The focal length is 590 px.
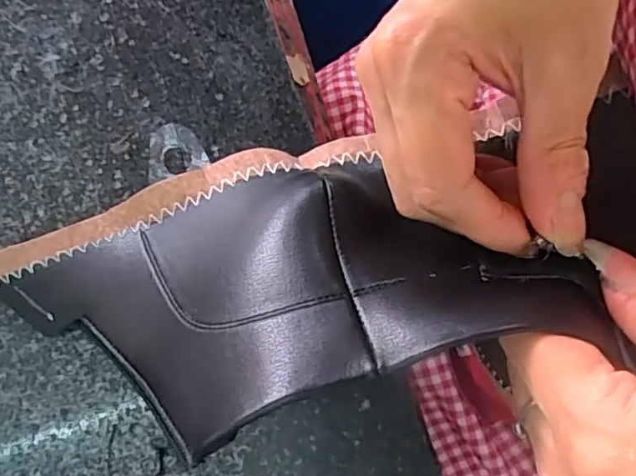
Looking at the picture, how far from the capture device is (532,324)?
164 millimetres

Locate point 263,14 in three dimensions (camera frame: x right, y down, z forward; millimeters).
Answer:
(-27, -108, 287)

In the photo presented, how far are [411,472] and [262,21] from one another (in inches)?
8.56

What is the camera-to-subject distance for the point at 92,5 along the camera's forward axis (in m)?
0.281

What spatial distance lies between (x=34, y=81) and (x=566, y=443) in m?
0.264

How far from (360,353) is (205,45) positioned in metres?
0.181

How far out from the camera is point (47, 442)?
0.793 ft

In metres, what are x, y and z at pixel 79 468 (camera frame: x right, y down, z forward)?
(-0.101, 0.098, 0.240)

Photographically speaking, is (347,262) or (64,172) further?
(64,172)

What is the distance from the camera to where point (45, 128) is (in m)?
0.269

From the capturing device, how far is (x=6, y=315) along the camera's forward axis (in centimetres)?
25.0

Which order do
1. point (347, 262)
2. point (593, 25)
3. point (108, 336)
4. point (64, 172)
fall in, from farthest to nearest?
point (64, 172)
point (108, 336)
point (347, 262)
point (593, 25)

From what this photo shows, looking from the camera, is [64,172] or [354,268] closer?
[354,268]

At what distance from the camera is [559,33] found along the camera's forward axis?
0.553 feet

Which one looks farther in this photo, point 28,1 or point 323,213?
point 28,1

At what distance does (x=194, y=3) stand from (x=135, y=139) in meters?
0.074

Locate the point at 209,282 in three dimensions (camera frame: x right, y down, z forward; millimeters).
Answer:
(-40, 16, 211)

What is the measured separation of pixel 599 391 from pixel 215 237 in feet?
0.459

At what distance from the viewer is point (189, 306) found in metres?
0.209

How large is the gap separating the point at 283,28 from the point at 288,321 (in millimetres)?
200

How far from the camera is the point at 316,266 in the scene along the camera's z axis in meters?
0.194

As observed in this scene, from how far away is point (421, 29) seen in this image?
6.46 inches

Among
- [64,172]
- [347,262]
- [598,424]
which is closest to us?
[598,424]
